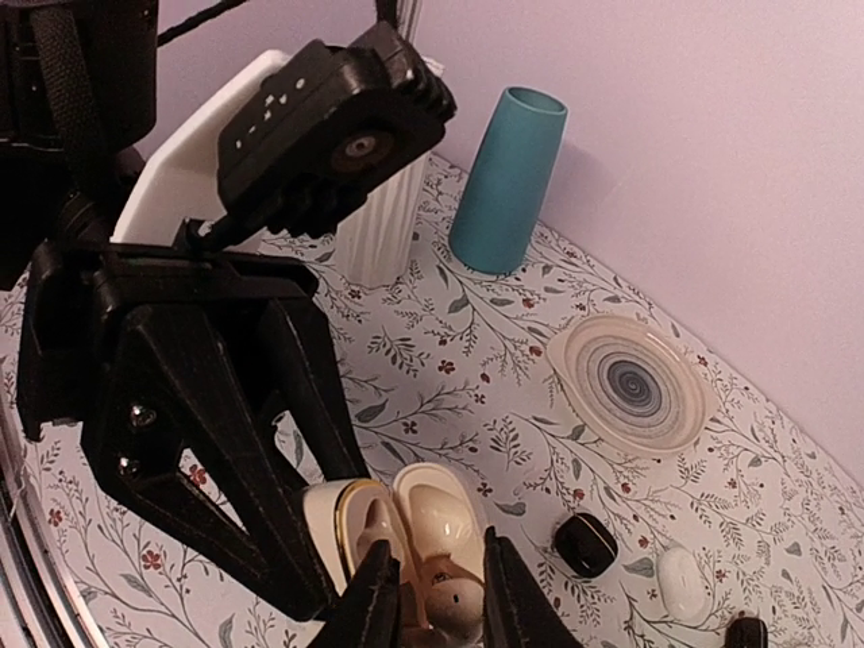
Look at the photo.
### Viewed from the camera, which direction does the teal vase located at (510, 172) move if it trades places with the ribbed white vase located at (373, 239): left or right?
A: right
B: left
B

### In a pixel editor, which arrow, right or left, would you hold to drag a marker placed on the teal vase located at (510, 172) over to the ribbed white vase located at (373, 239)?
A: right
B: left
B

